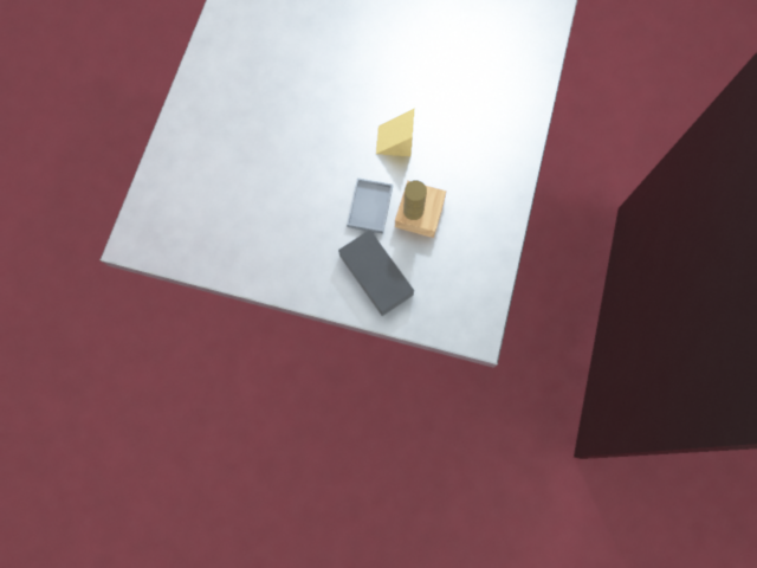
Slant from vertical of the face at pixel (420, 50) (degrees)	90
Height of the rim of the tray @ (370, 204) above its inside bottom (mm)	8
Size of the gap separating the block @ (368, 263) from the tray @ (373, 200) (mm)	7
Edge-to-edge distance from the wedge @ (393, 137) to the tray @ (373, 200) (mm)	47
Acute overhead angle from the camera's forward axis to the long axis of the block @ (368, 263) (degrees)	32
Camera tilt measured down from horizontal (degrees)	74
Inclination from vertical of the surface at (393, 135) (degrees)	42
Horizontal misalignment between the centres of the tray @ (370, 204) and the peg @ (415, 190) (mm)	63
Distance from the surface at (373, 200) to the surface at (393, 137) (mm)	95
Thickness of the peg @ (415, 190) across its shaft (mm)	29
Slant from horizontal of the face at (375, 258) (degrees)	0
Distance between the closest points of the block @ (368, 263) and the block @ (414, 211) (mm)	35
